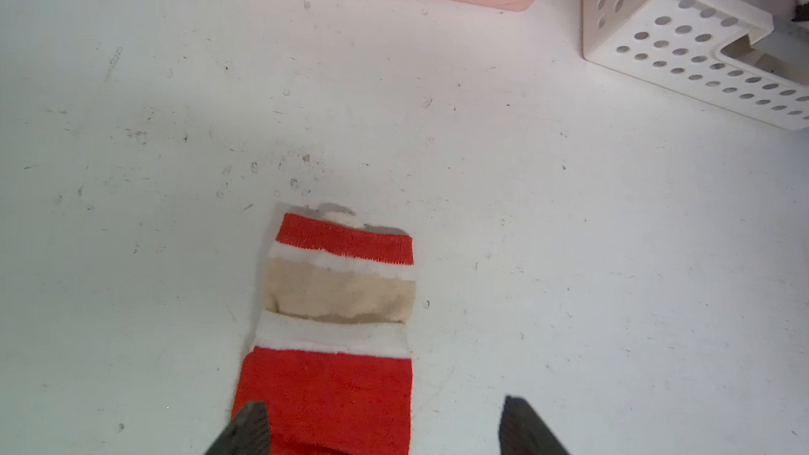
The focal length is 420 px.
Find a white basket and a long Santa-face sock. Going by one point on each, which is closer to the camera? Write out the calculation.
White basket: at (658, 22), depth ≈ 24.8 cm
Long Santa-face sock: at (327, 367), depth ≈ 19.7 cm
Compare the depths: 19.7 < 24.8
Closer: long Santa-face sock
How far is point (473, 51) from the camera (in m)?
0.28
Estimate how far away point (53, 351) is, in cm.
17.8
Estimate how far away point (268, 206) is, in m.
0.22
